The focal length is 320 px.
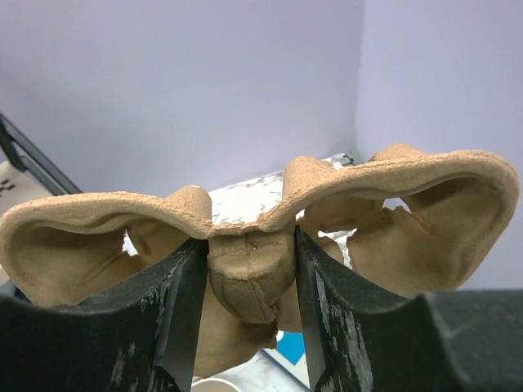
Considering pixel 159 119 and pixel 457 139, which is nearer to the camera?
pixel 457 139

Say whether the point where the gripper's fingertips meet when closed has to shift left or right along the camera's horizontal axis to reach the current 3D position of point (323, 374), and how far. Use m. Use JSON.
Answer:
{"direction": "right", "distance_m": 0.021}

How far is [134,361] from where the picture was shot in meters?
0.066

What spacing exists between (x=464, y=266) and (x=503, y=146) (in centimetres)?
31.5

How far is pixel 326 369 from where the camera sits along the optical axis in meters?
0.077

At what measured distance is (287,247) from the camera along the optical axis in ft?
0.400

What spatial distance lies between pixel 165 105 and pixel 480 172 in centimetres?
59.1

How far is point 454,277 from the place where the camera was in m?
0.144

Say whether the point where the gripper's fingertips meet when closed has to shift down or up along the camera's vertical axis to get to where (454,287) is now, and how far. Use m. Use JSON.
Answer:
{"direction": "down", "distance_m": 0.023}

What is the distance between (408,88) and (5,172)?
696mm

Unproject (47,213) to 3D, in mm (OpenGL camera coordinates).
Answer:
(-79, -6, -116)

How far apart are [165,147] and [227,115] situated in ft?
0.478

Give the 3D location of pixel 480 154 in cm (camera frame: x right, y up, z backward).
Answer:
(7.4, 1.5, -10.9)

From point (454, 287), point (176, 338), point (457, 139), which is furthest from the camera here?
point (457, 139)

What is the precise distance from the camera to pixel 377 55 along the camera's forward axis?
57.3 cm

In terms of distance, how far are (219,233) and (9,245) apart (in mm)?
78

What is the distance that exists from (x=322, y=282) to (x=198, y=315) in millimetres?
59

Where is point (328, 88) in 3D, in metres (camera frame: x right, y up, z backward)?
(0.136, 0.233, -0.677)

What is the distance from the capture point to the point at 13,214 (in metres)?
0.114

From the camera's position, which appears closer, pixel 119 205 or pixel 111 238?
pixel 119 205

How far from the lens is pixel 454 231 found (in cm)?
14.0

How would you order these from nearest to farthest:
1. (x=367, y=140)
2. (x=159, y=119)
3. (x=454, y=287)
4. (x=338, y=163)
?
(x=454, y=287), (x=159, y=119), (x=367, y=140), (x=338, y=163)

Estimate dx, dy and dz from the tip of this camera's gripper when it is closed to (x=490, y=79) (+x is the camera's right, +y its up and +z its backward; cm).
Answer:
(26.6, 15.5, -21.4)

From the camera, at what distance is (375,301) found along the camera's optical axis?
0.233 feet

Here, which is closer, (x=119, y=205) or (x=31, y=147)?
(x=119, y=205)

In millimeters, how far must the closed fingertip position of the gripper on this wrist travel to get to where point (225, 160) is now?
600

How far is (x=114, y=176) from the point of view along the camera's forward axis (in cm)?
68.6
